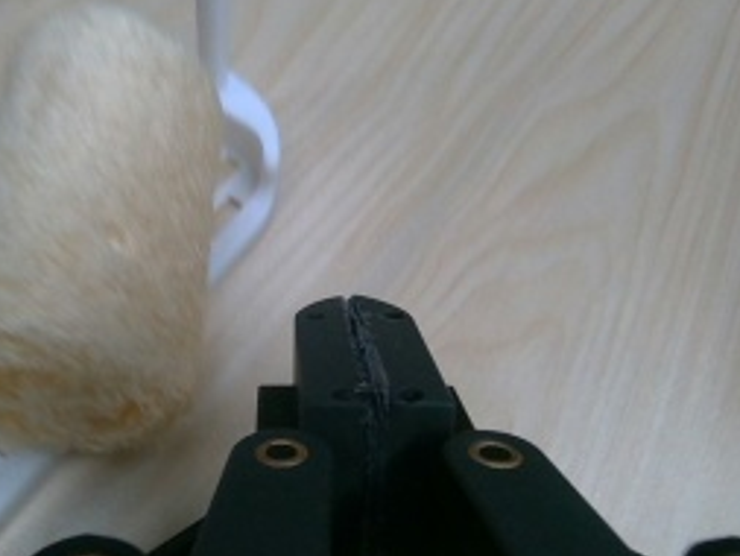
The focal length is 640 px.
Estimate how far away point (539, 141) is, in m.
0.201
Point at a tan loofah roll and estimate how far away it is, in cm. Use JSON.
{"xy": [57, 361], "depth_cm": 10.8}
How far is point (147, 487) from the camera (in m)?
0.138
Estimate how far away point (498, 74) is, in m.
0.213
